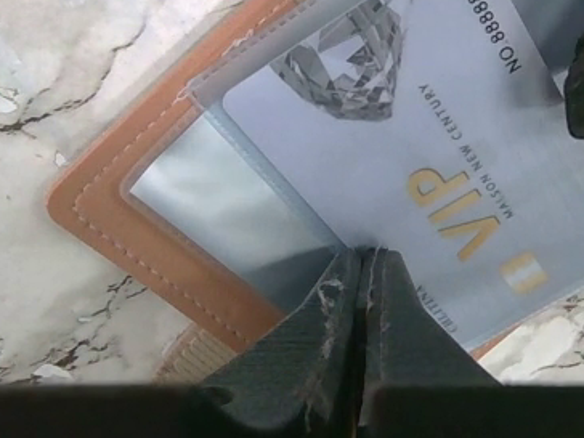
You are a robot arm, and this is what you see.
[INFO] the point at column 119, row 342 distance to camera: 15 cm
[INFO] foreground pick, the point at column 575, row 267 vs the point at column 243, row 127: The point at column 243, row 127
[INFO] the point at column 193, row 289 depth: 15 cm
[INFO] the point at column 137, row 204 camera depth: 14 cm
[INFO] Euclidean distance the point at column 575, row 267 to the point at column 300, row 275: 6 cm
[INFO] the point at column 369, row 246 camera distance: 15 cm
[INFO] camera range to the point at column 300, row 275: 15 cm
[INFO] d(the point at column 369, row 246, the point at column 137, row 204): 5 cm
